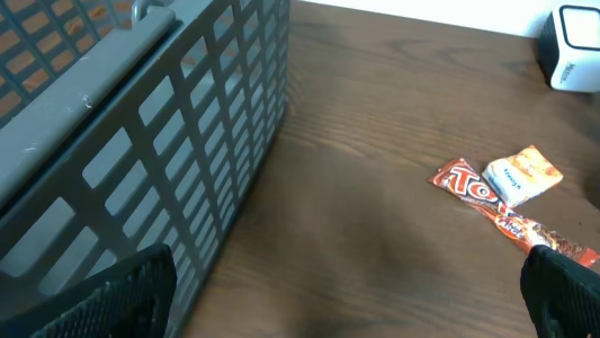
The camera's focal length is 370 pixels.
**Question:** I need the distance between the fingertips and the red snack packet located at [457, 178].
(a) 0.037 m (b) 0.342 m (c) 0.163 m (d) 0.078 m
**Answer:** b

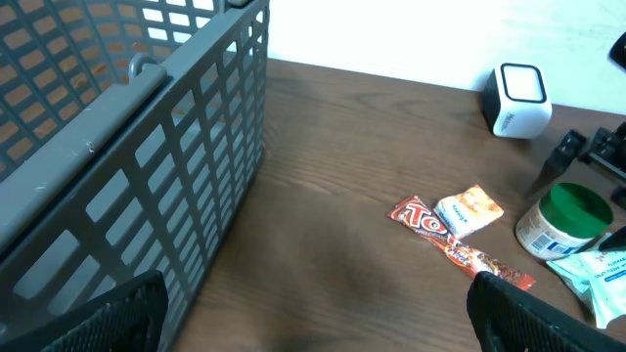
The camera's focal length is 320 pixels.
**Question:** I need the distance between the fingertips and the green packet located at [590, 270].
(a) 0.825 m (b) 0.430 m
**Answer:** b

